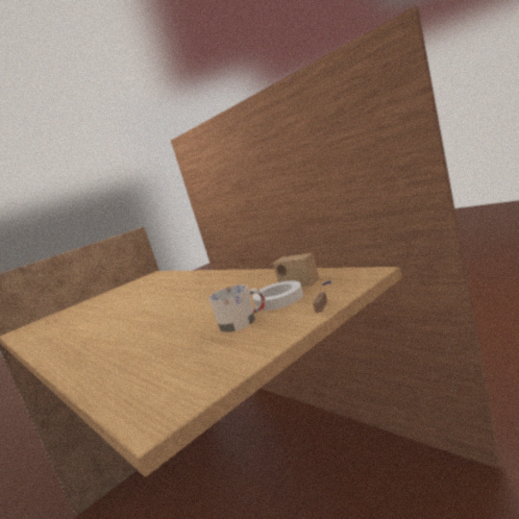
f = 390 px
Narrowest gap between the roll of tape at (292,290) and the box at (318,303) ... 6.5 cm
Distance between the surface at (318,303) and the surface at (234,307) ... 16.6 cm
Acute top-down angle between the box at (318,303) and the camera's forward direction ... 25°
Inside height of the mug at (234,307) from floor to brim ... 6.5 cm
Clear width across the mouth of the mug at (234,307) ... 8.1 cm
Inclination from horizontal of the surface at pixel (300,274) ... 90°
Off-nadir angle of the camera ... 78°
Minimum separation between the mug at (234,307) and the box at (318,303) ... 10.6 cm
